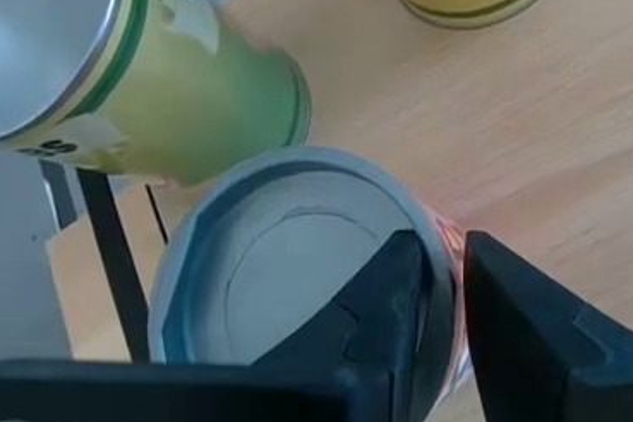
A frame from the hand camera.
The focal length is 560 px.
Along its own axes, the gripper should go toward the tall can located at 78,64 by 8.3 cm to the left and 3.2 cm up.
